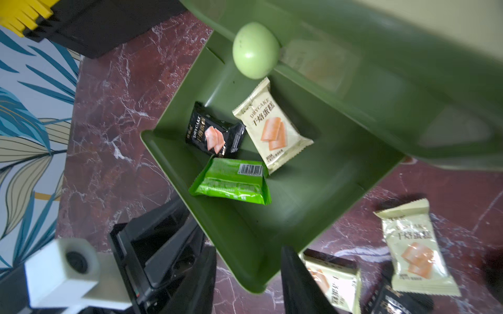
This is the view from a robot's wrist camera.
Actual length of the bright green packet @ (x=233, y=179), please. 7.0 centimetres
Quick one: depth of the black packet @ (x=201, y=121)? 22.2 centimetres
